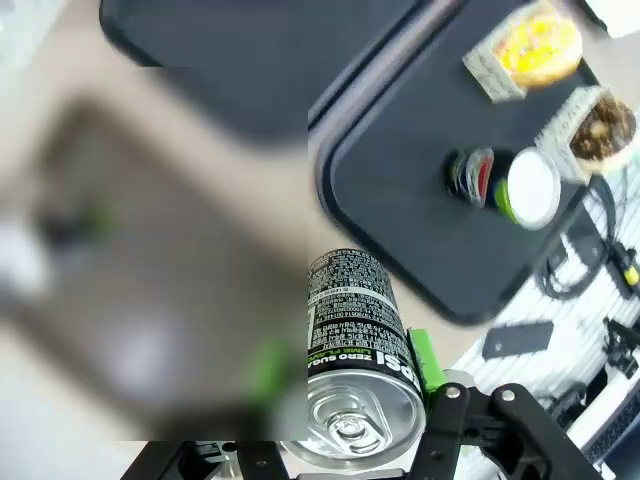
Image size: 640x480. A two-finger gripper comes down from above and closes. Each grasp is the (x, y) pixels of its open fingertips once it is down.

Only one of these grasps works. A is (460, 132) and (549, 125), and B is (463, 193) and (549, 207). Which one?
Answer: B

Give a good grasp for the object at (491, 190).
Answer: [[504, 232], [520, 137]]

